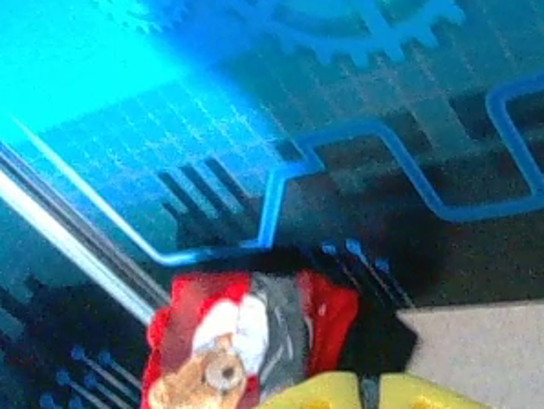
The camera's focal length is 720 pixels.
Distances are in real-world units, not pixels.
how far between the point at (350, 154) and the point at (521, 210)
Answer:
18.0 centimeters.
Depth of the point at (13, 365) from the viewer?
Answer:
100.0 centimeters.
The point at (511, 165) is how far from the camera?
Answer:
65.0 centimeters.
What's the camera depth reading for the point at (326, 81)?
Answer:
67.1 centimeters.
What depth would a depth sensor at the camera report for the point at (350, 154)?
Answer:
73.3 centimeters.
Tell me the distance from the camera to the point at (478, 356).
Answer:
78.3 centimeters.
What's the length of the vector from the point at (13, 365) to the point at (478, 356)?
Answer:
60.2 centimeters.
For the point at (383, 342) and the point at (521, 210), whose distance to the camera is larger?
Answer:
The point at (383, 342).
